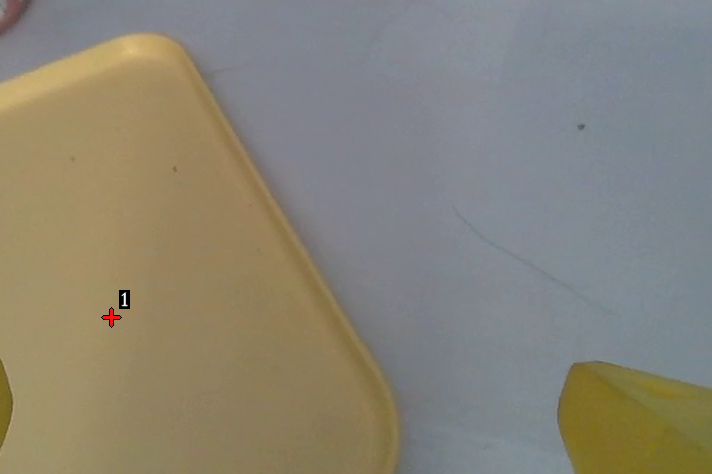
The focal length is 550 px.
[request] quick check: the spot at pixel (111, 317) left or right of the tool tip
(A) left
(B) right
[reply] (A)
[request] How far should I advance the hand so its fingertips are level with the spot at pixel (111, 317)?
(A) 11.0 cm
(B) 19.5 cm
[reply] (A)
